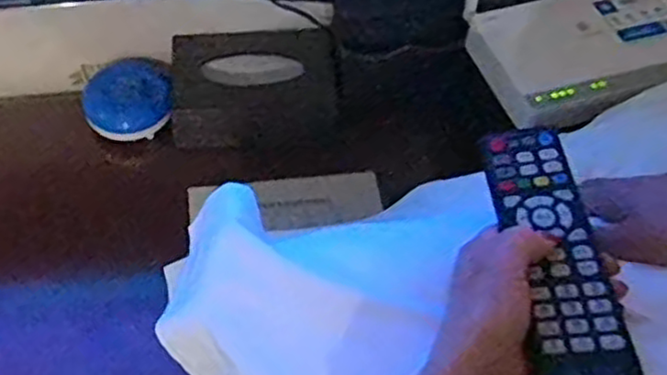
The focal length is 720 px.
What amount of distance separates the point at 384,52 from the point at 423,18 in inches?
2.13

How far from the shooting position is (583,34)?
77.0 centimetres

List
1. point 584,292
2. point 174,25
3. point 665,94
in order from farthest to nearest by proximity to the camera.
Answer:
point 174,25 → point 665,94 → point 584,292

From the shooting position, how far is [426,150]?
2.718ft

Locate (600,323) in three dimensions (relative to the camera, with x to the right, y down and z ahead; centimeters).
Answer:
(13.8, 7.1, 41.3)

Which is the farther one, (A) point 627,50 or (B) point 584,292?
(A) point 627,50

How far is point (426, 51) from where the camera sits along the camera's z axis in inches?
31.78

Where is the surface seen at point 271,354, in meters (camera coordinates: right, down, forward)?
(-0.041, 0.105, 0.458)

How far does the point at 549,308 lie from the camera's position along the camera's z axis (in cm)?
42.0

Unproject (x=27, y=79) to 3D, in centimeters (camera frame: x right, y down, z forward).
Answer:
(-37.7, -13.4, 83.5)

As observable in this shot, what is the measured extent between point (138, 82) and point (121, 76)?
0.021 metres

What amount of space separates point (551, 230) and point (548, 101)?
0.299 metres

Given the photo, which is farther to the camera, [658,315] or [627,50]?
[627,50]

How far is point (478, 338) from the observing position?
38.6 centimetres

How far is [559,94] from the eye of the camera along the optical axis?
0.723 metres

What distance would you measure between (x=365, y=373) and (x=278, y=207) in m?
0.364

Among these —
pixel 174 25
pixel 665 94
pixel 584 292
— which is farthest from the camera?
pixel 174 25

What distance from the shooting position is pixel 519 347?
0.401 meters

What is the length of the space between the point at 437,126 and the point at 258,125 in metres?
0.199

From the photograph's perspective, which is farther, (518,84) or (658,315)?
(518,84)

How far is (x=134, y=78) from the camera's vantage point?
80.9 centimetres

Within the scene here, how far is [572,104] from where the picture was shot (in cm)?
72.2

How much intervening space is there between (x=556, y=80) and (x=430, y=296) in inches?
14.28
